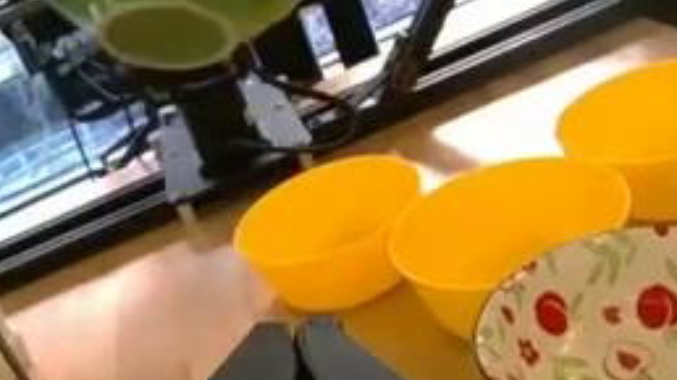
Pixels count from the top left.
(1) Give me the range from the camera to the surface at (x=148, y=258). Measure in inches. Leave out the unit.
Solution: 25.3
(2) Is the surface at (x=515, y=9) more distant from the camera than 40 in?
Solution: no
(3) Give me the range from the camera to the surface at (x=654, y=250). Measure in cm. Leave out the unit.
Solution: 36.9
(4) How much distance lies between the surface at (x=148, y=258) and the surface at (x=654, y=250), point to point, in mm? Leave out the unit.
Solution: 390
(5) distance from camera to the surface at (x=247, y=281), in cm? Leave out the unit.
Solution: 56.2
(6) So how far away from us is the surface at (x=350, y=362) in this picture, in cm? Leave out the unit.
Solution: 8.8
